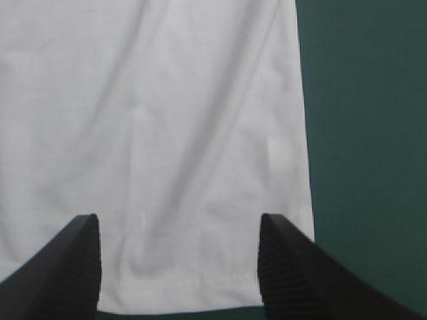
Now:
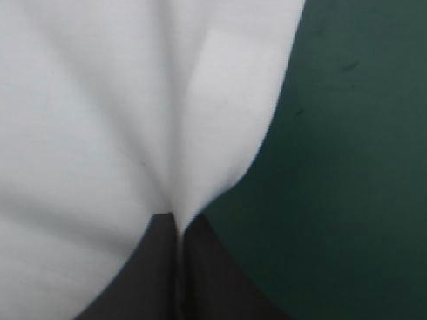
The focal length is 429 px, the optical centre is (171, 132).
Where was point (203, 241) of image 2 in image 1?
on the gripper
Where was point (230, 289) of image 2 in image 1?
on the gripper
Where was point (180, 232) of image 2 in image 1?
on the gripper
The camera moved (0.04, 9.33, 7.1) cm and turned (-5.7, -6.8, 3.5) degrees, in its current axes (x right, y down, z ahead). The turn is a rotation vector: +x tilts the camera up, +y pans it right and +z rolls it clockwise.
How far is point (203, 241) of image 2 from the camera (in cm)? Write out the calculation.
In image 1: it moves with the camera, so can't triangulate
Depth ≈ 10.0 cm
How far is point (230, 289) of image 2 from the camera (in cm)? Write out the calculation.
In image 1: it moves with the camera, so can't triangulate
Depth ≈ 8.1 cm
